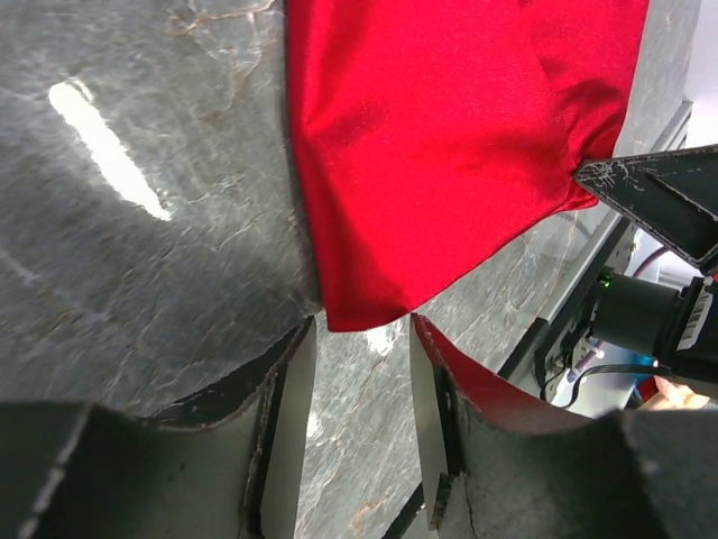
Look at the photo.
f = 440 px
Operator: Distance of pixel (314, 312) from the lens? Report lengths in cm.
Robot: 15 centimetres
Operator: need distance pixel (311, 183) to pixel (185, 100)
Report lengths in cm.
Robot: 4 centimetres
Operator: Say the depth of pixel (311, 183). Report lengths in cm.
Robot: 13 centimetres
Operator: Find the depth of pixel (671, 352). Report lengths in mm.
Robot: 336 millimetres
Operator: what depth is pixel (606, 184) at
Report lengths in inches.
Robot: 10 inches
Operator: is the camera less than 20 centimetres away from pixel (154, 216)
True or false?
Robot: true
